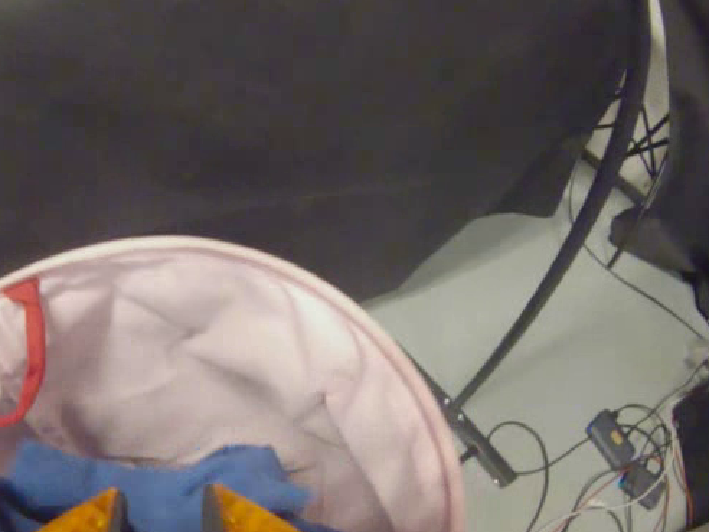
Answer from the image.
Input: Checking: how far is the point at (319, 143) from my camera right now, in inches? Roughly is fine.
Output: 21 in
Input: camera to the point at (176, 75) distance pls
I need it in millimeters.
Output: 390 mm
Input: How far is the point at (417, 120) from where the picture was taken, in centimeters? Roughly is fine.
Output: 57 cm
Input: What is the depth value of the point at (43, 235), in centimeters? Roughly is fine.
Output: 45 cm
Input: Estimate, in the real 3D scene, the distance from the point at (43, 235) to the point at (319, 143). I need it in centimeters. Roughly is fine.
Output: 35 cm
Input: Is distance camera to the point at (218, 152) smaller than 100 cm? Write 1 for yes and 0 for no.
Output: 1
